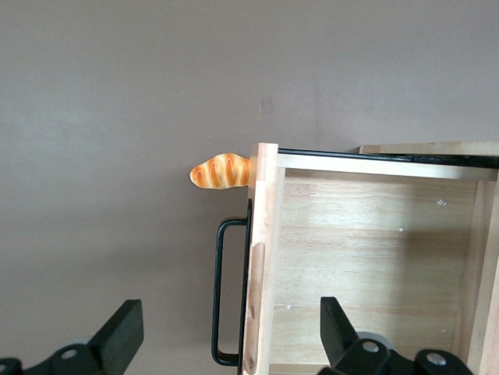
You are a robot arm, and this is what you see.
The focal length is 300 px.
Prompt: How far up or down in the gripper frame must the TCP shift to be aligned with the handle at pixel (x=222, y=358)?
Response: Down 0.162 meters.

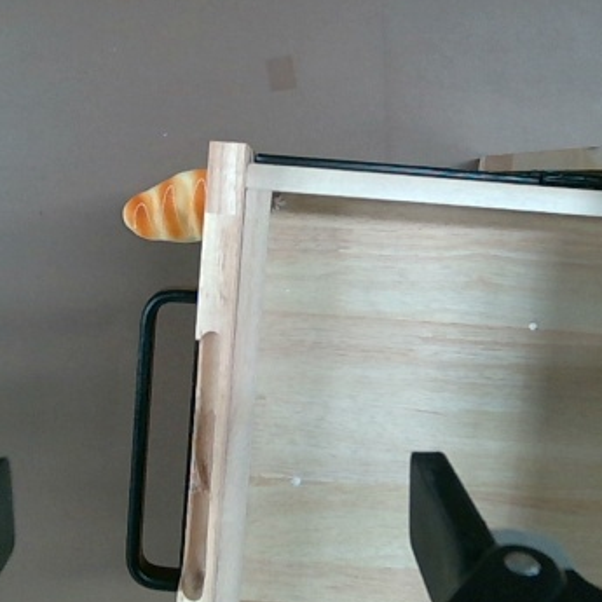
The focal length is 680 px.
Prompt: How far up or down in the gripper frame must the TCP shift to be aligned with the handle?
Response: Down 0.180 meters.

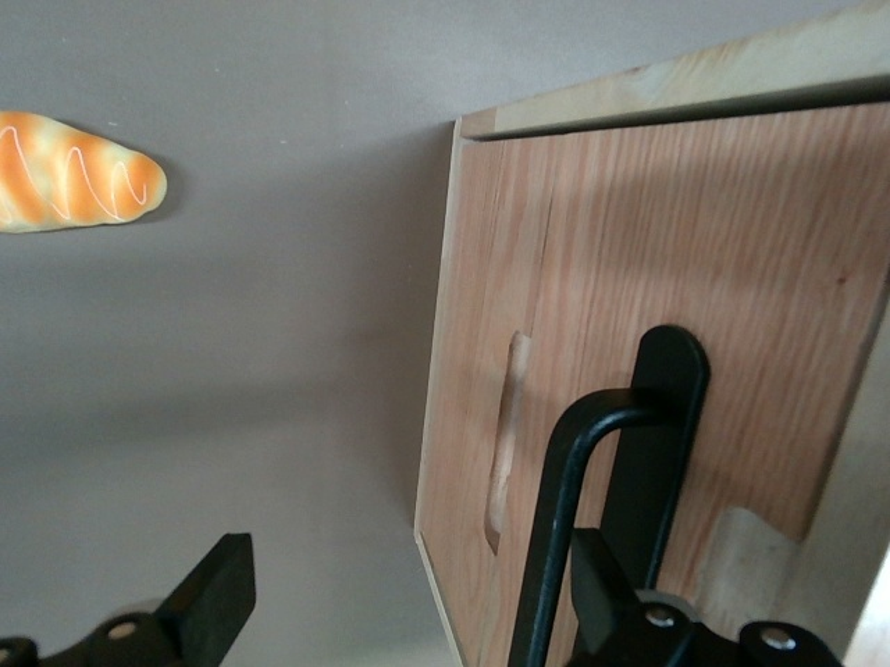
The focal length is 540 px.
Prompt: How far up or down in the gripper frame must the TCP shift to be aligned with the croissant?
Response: Up 0.119 meters.

